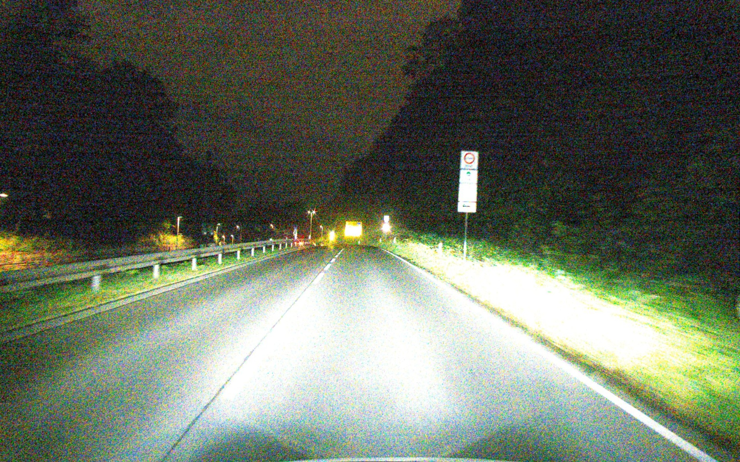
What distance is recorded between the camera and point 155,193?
52.3 meters

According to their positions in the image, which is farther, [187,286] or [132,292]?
[187,286]

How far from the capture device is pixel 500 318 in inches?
429

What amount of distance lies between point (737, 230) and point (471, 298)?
7.73 meters

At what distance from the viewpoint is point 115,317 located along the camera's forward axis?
11033 mm

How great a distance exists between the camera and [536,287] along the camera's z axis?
10.7 metres

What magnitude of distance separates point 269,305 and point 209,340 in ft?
12.6

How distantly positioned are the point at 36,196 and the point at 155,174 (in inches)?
687

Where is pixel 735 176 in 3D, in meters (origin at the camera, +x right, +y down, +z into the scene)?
(4.18, -0.56, 7.24)

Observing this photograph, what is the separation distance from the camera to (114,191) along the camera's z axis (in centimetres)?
4762

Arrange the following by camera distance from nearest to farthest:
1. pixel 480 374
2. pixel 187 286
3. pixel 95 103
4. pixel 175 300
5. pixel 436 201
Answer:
pixel 480 374, pixel 175 300, pixel 187 286, pixel 436 201, pixel 95 103

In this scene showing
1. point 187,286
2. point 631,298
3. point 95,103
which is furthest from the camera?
point 95,103

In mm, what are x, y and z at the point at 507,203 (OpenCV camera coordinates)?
(3648, -619, 17296)

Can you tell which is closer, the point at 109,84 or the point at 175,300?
the point at 175,300

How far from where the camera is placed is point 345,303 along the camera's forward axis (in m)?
13.1

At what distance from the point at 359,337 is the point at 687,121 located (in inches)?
269

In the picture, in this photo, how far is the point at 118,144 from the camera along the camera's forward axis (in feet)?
135

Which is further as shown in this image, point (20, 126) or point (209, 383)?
point (20, 126)

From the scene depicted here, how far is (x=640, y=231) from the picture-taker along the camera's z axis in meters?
8.51

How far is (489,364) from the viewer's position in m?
7.24

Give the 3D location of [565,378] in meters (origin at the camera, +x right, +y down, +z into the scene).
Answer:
(2.01, 1.52, 6.58)

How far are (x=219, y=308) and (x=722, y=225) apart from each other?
8.84 metres

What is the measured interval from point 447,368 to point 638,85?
5970 millimetres
